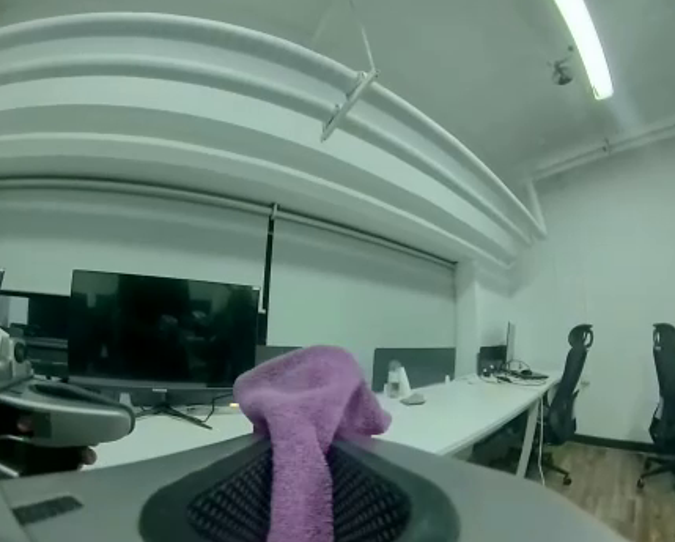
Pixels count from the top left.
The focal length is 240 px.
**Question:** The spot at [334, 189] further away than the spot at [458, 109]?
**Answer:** no

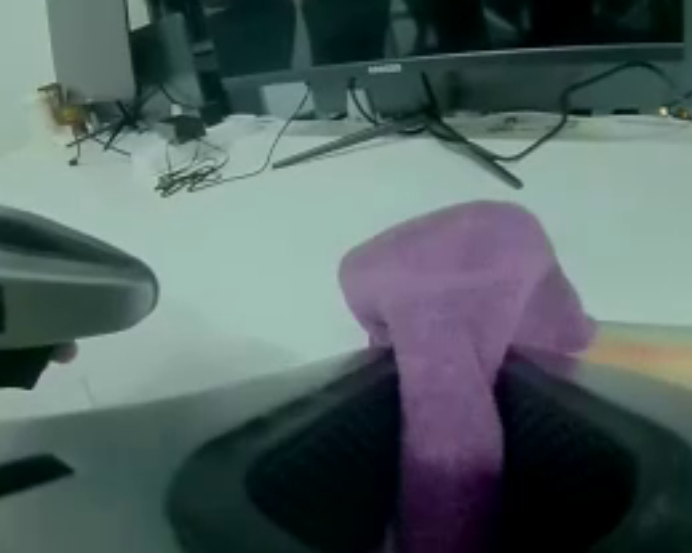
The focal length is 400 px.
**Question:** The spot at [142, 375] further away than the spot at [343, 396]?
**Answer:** yes

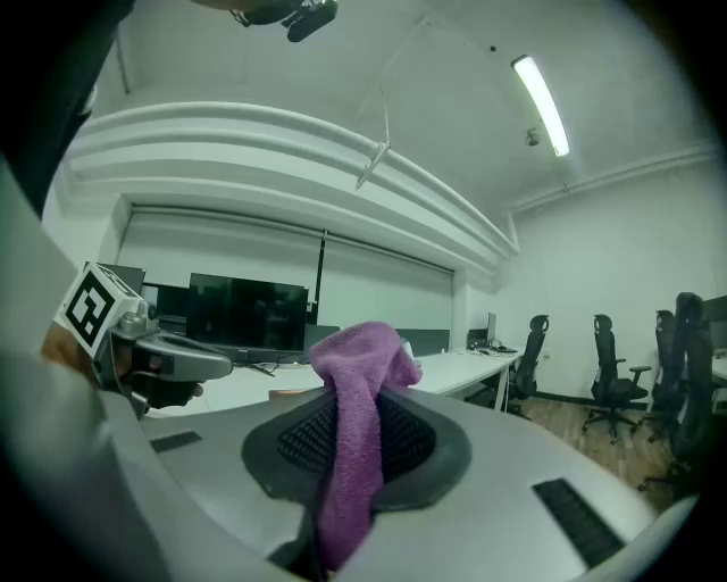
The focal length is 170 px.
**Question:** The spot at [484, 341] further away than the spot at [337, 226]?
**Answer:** yes

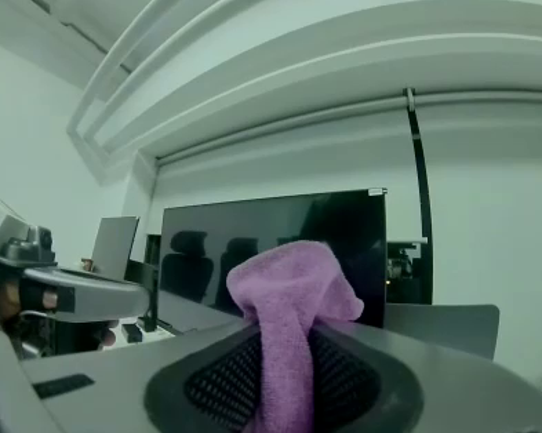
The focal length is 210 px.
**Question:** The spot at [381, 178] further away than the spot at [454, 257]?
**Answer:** yes

